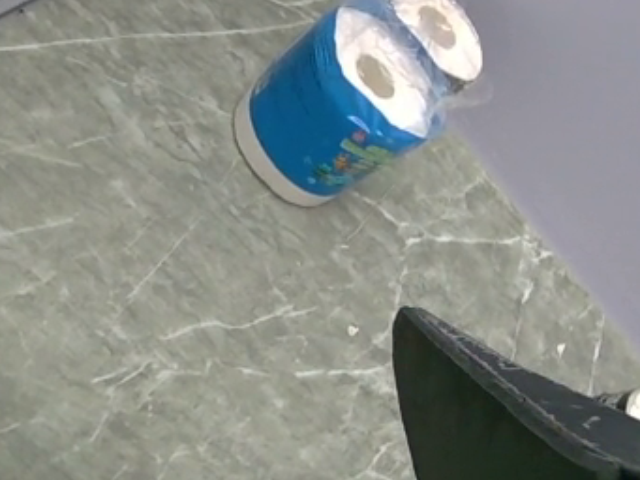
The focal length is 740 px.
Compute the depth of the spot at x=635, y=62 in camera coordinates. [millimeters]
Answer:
638 mm
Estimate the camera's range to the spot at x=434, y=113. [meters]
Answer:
0.538 m
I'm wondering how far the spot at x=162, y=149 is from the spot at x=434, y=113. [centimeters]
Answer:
19.5 cm
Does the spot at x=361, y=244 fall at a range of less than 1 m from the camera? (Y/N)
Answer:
Y
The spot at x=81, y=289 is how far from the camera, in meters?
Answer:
0.430 m
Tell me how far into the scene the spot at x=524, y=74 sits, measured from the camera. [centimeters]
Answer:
68.6 cm
